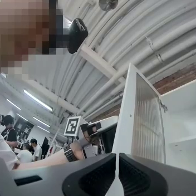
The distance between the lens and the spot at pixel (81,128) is 24 cm.
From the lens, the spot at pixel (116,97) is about 145 cm away.
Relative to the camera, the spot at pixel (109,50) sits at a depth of 133 cm.
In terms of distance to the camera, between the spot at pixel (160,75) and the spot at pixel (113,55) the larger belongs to the spot at pixel (113,55).
